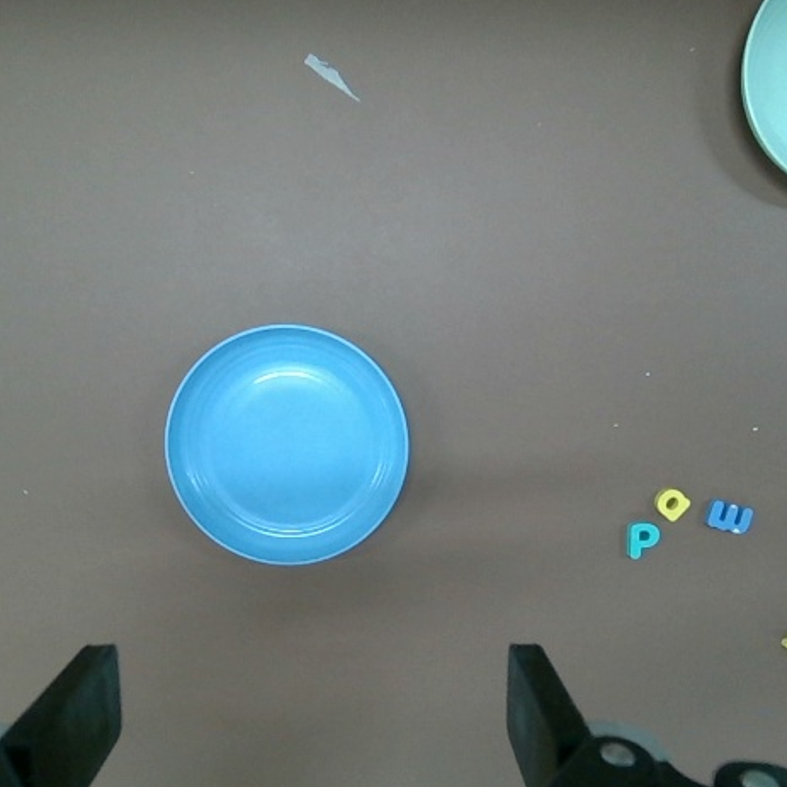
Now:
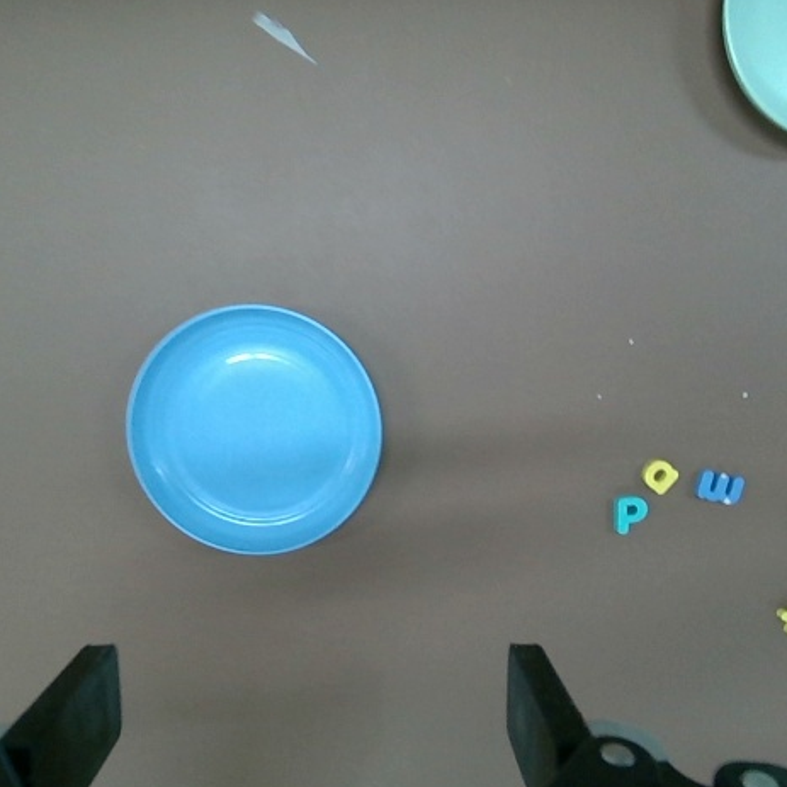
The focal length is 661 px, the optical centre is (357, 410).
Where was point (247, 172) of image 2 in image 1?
[290, 200]
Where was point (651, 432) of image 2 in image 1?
[665, 461]
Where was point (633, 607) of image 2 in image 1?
[643, 631]
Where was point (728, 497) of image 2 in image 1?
[737, 526]
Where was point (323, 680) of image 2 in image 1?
[340, 692]
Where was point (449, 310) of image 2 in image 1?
[476, 337]
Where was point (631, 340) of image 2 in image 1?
[648, 373]
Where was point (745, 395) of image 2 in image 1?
[755, 429]
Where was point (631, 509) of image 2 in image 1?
[643, 534]
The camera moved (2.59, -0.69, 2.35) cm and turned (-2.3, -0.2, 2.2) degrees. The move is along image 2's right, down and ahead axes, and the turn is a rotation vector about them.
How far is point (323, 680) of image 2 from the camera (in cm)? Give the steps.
Same point in image 1: (340, 692)
Lens distortion: small
With the camera's turn undone = (340, 692) rotated by (2.3, 0.2, -2.2) degrees = (353, 662)
Parallax in x = 353 - 323 = 30 px
Pixels from centre = 353 - 357 = -4 px
Depth = (focal length * move right - pixels from centre * move ahead) / parallax = (661 * 2.59 - (-4) * 2.35) / 30 = (1711.99 - (-9.4)) / 30 = 1721.39 / 30 = 57.4 cm
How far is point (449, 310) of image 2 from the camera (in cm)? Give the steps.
Same point in image 1: (476, 337)
Lens distortion: small
With the camera's turn undone = (476, 337) rotated by (2.3, 0.2, -2.2) degrees = (476, 305)
Parallax in x = 476 - 449 = 27 px
Pixels from centre = 476 - 357 = 119 px
Depth = (focal length * move right - pixels from centre * move ahead) / parallax = (661 * 2.59 - 119 * 2.35) / 27 = (1711.99 - 279.65) / 27 = 1432.34 / 27 = 53.0 cm
